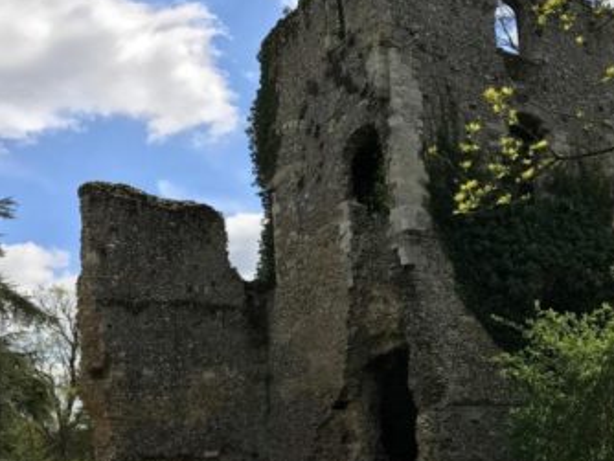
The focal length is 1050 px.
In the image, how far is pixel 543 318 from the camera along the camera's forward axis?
13.3m

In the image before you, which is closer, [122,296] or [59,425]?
[122,296]

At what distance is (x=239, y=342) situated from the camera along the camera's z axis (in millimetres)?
17063

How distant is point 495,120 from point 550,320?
3691 mm

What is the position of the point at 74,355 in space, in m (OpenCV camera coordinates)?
(-6.90, 3.75, 31.84)

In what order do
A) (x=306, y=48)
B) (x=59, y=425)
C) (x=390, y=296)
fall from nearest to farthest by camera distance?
(x=390, y=296), (x=306, y=48), (x=59, y=425)

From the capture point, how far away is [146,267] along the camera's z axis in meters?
16.7

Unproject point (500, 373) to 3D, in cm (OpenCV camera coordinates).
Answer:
(265, 196, 1405)

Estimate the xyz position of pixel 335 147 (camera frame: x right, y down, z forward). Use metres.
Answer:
(0.44, -1.26, 16.10)

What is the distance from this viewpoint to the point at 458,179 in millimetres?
15142

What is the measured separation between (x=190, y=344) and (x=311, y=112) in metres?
4.16

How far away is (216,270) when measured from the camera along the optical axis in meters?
17.3

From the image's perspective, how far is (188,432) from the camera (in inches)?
641

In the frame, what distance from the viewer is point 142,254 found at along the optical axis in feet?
54.8

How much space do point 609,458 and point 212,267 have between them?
7798mm

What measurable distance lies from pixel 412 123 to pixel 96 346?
5.82 m

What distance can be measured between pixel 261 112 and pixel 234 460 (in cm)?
600

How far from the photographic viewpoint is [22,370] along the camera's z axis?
76.1ft

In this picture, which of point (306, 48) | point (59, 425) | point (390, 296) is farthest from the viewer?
point (59, 425)

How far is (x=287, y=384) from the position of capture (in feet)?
54.1

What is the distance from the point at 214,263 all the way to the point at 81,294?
7.22 ft
